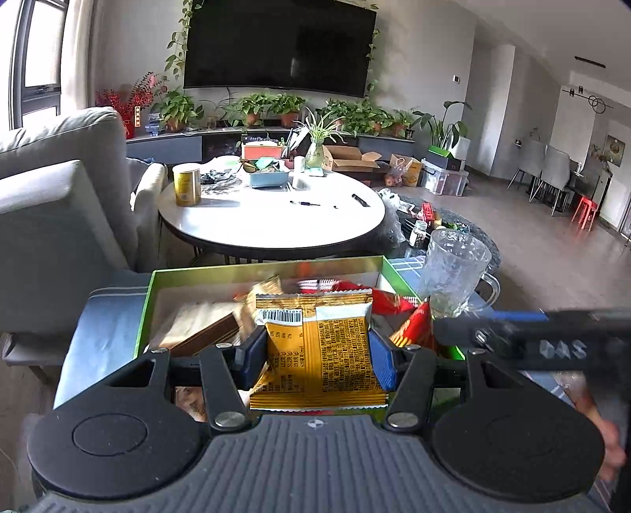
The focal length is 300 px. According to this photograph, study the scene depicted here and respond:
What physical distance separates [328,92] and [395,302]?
2.54 m

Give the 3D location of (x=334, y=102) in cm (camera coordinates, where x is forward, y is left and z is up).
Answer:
(234.9, -16.5, 143.6)

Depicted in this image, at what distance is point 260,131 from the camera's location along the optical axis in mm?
2074

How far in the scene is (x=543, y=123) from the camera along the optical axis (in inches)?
134.64

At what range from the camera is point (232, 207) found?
0.83m

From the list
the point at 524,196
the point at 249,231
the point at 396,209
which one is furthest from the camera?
the point at 524,196

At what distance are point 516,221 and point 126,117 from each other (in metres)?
3.58

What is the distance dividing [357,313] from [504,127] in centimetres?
457.5

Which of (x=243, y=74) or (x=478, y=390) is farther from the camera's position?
(x=243, y=74)

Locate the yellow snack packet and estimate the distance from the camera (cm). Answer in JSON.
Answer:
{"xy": [315, 347], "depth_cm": 13.6}

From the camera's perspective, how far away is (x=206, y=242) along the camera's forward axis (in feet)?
2.20

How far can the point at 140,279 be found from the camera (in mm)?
371

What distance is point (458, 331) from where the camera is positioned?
136 mm

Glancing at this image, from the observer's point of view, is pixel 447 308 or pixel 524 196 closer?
pixel 447 308

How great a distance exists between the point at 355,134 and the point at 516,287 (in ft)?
5.86

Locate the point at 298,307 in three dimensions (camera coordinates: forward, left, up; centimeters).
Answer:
(14.8, 0.9, -2.2)

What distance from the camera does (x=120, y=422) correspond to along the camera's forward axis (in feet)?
0.16

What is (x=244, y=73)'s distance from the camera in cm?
196.7
